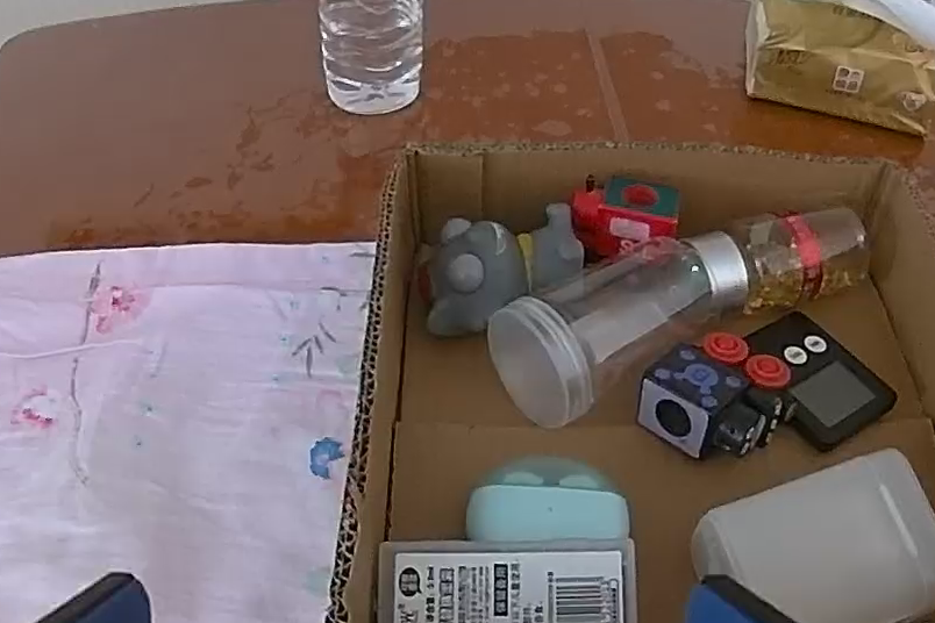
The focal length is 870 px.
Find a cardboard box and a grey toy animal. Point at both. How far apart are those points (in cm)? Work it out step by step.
Cardboard box: at (439, 419), depth ≈ 35.6 cm
Grey toy animal: at (477, 266), depth ≈ 35.8 cm
Offset in the image plane ≈ 6.5 cm
Depth offset = 35.8 − 35.6 = 0.2 cm
Distance = √(offset in the image plane² + depth offset²) = √(6.5² + 0.2²) = 6.5 cm
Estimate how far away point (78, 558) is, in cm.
33.1
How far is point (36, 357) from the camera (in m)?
0.401
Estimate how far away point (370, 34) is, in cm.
47.6
